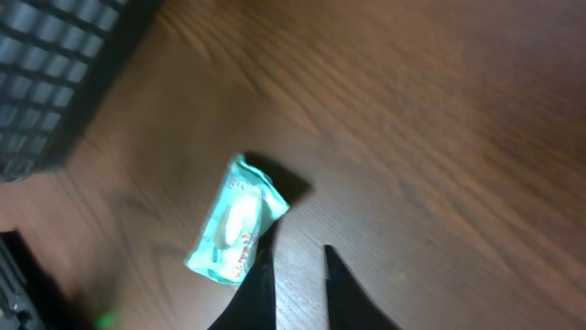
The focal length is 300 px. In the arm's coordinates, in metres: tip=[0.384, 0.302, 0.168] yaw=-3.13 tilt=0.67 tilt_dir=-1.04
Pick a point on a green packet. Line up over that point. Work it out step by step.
Green packet: at (251, 205)
Going straight down, the gripper lands at: (365, 231)
Gap right in the image ≈ -0.096 m
Gap up in the image ≈ 0.021 m
Image right, in the arm's axes = (cos(yaw), sin(yaw)) = (cos(-3.13), sin(-3.13)) = (-1.000, -0.012)
Image up, in the arm's axes = (-sin(yaw), cos(yaw)) = (0.012, -1.000)
Move = gap right × image right + gap up × image up = -0.096 × (-1.000, -0.012) + 0.021 × (0.012, -1.000) = (0.096, -0.020) m
Target = tip + move = (0.384, 0.302) + (0.096, -0.020) = (0.480, 0.282) m
Length of the move = √(0.096² + (-0.020)²) = 0.098 m
Lined up already (within 0.02 m)? 0.098 ≥ 0.02, so no
